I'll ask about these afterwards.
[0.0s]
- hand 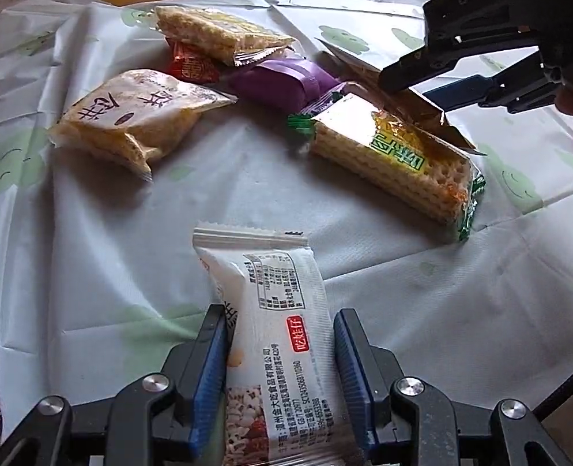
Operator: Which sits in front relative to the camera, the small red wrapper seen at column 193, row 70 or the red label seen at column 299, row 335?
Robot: red label
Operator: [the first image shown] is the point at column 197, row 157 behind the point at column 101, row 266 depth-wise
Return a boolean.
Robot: True
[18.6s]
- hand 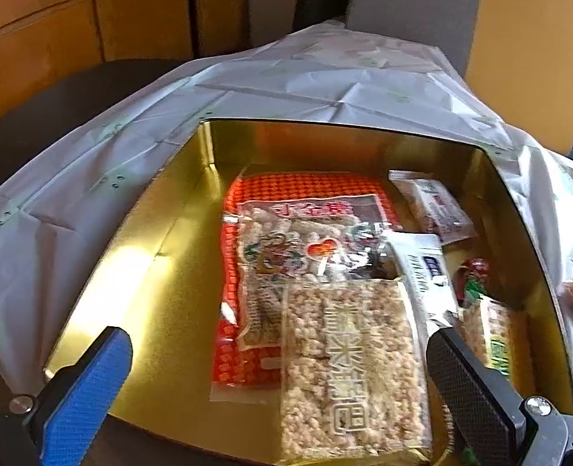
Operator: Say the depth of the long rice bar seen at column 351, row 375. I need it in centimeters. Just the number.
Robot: 16.9
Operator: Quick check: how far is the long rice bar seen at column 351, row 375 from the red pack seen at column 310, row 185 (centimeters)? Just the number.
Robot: 18.7
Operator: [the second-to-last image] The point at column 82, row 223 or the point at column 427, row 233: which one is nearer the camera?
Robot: point at column 82, row 223
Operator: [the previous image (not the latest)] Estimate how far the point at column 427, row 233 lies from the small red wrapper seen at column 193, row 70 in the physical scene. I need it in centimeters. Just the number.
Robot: 18.1
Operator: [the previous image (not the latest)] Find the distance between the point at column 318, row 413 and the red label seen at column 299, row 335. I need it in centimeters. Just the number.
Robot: 2.5
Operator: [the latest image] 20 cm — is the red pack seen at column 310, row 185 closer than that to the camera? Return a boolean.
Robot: False
